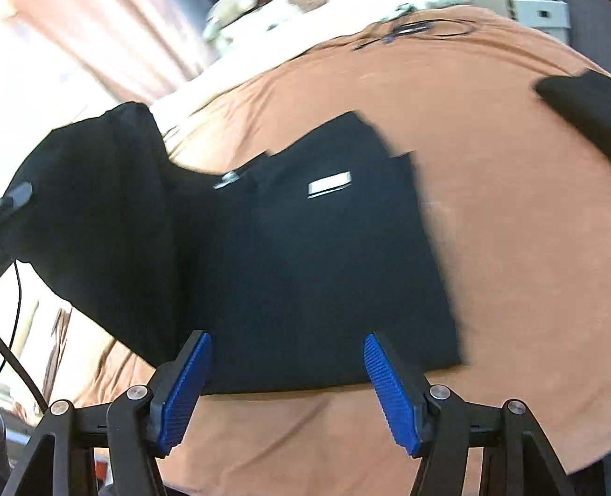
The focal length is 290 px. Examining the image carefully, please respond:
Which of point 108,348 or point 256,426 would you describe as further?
point 108,348

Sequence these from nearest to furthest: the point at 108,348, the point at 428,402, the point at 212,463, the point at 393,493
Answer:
1. the point at 428,402
2. the point at 393,493
3. the point at 212,463
4. the point at 108,348

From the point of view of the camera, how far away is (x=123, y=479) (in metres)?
0.039

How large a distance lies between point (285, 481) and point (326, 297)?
0.638ft

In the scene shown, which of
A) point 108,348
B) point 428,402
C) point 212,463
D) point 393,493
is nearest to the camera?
point 428,402

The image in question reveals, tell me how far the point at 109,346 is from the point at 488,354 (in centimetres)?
61.1

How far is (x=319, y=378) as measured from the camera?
10.05 inches

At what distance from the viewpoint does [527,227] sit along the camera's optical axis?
0.253 m

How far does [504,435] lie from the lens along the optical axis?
0.182 ft

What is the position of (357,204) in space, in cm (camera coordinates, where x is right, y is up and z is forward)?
(6.4, 5.3, 34.9)

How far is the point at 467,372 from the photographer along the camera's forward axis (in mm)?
208

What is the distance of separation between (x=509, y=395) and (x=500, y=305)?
0.087 m

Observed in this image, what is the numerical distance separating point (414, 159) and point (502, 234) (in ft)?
0.610

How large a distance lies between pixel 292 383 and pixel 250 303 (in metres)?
0.112

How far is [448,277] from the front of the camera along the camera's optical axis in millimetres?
271

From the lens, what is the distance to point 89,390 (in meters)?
0.400

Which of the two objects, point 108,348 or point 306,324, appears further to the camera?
point 108,348

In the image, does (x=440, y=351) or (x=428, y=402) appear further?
(x=440, y=351)

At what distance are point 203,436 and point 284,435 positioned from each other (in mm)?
107

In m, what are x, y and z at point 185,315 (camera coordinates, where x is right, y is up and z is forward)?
(-0.163, -0.091, 0.364)

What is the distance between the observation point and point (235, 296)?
1.145 ft

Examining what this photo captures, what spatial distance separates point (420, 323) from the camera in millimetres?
244

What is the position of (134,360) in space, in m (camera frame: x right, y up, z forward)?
(-0.284, -0.186, 0.399)
